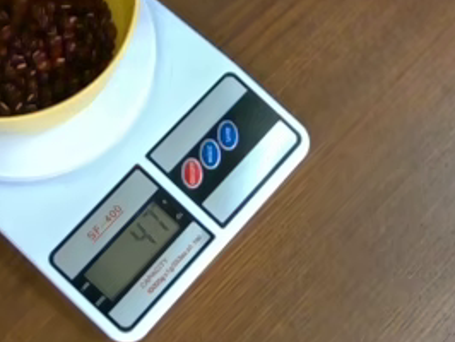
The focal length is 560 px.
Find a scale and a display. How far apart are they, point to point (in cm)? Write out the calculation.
Scale: pixel (122, 194), depth ≈ 28.8 cm
Display: pixel (149, 231), depth ≈ 28.7 cm
Difference in the image plane ≈ 2.4 cm
Depth difference = 28.8 - 28.7 = 0.1 cm
Distance = sqrt(difference in the image plane^2 + depth difference^2) = sqrt(2.4^2 + 0.1^2) = 2.4 cm
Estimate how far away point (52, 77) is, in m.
0.275
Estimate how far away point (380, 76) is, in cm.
32.9
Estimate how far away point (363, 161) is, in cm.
31.6
